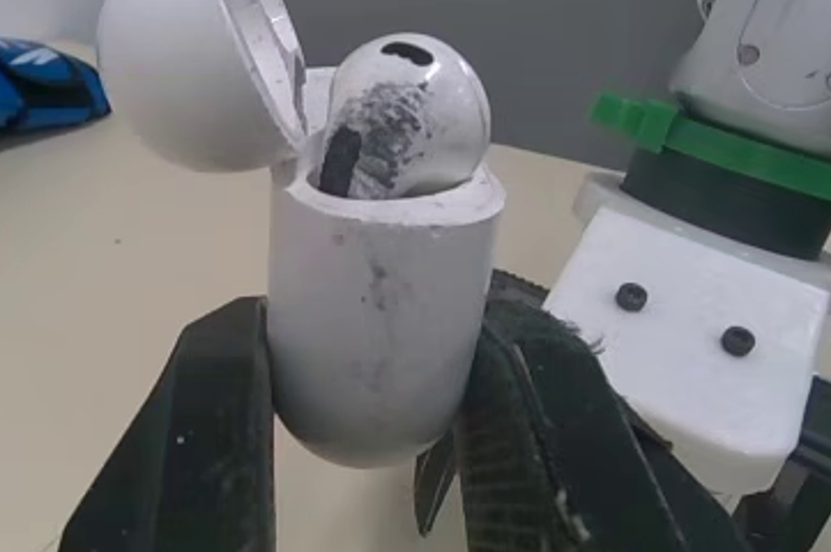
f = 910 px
Question: How far is the lid at <199, 40> to the earbud at <408, 132>? Use a full sentence.
Answer: The segment joining the lid at <199, 40> and the earbud at <408, 132> has a length of 1.8 cm.

Question: The earbud: how wide? Tell me briefly.
Answer: The true width of the earbud is 1.3 cm.

